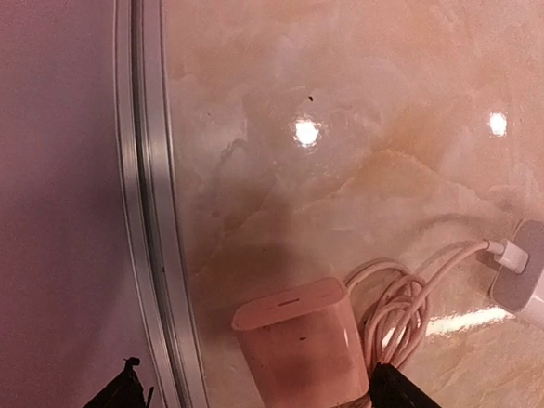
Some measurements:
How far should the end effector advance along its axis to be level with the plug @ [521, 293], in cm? 1.6cm
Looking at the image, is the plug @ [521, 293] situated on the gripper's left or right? right
